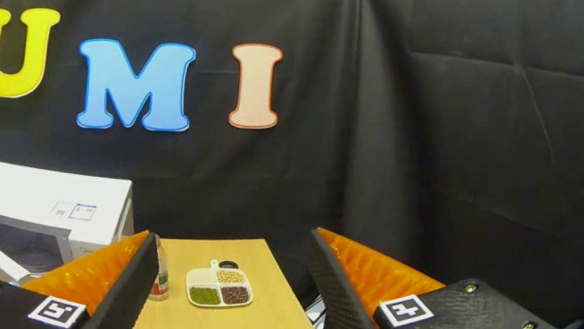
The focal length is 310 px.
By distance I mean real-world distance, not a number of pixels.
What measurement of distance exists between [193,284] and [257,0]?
96.0cm

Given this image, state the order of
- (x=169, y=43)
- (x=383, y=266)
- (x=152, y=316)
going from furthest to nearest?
(x=169, y=43) → (x=152, y=316) → (x=383, y=266)

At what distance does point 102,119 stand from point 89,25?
324 millimetres

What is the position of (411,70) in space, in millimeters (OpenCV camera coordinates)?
(371, -296, 825)

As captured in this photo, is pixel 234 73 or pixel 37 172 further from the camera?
pixel 234 73

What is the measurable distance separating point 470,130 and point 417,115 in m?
0.193

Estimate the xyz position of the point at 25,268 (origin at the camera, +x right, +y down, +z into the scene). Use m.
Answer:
(-0.570, 0.319, 0.459)

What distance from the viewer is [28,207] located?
0.428 metres

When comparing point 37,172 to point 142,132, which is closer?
point 37,172

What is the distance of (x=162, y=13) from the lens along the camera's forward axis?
72.7 cm

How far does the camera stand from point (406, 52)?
83.2cm

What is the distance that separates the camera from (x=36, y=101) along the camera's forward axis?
2.072 feet

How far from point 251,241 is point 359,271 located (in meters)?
0.840

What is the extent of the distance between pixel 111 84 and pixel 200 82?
0.888 feet

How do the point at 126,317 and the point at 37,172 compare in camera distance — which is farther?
the point at 37,172

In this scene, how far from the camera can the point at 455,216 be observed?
71.4 centimetres

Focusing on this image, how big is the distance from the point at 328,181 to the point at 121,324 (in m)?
1.012

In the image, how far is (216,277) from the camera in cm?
70.7

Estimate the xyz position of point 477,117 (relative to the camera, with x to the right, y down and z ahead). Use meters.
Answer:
(0.469, -0.102, 0.649)

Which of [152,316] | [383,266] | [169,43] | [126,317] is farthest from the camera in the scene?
[169,43]

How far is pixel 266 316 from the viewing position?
0.616 metres

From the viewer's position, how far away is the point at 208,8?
78.5 centimetres

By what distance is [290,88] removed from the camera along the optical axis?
0.963 metres
